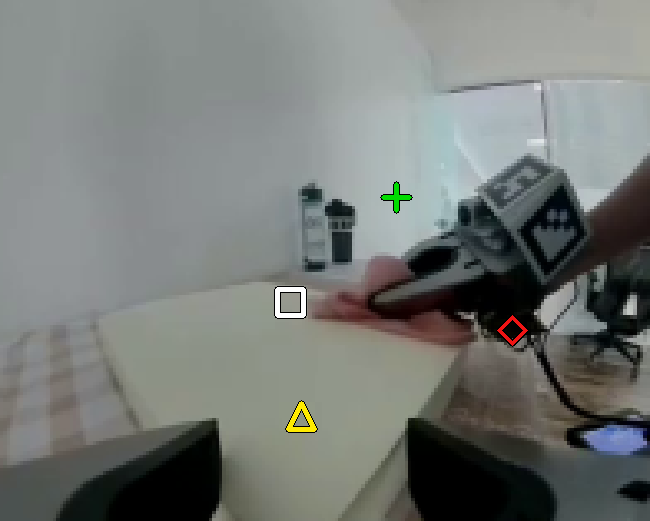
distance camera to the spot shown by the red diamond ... 22.8 cm
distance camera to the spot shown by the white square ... 23.5 cm
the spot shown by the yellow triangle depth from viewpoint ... 10.5 cm
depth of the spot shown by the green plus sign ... 146.2 cm
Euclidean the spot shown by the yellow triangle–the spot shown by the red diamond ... 22.8 cm
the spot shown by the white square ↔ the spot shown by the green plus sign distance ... 135.5 cm
